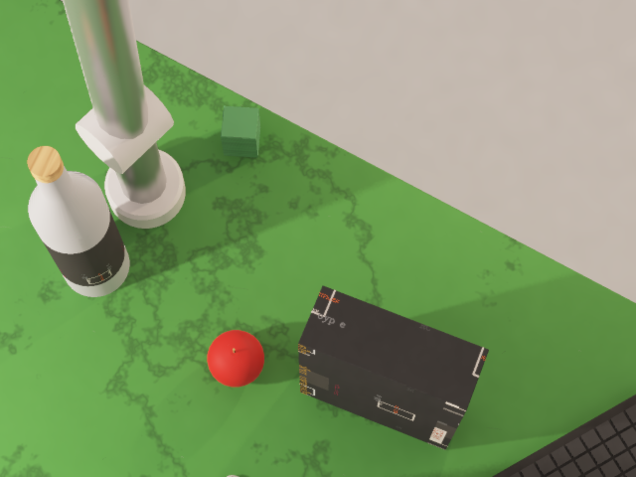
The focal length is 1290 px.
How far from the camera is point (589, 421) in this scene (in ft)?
4.57

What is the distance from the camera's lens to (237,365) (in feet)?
4.50

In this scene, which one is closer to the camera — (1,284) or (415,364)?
(415,364)

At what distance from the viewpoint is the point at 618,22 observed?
262.9 cm

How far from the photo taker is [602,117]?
8.392 feet

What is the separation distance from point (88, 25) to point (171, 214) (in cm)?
45.1

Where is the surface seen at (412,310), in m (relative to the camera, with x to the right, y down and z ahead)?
(0.106, 0.081, 1.449)

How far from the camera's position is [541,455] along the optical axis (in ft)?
4.53

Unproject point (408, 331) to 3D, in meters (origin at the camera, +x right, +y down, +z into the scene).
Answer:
(0.086, 0.088, 1.225)

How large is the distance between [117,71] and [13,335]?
1.415ft

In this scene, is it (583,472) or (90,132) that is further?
(583,472)

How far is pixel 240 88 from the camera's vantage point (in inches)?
101.45

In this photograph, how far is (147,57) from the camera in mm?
1554

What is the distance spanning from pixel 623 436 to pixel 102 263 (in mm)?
585

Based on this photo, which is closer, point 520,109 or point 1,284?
point 1,284

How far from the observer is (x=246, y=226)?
1.48m

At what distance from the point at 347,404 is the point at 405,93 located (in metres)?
1.29
